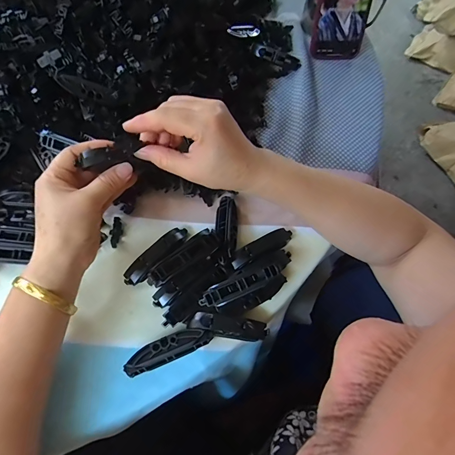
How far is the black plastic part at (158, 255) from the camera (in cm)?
35.1
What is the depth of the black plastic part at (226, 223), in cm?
36.7
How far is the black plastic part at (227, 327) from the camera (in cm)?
32.1
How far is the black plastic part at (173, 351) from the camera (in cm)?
31.0
